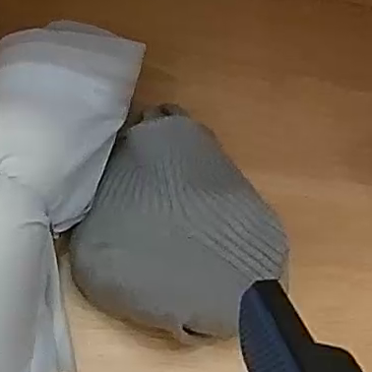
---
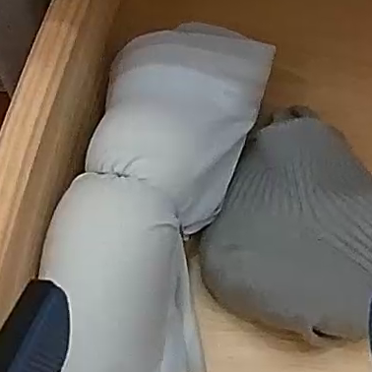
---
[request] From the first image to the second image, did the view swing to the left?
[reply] yes
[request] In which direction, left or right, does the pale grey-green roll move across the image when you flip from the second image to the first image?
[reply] left
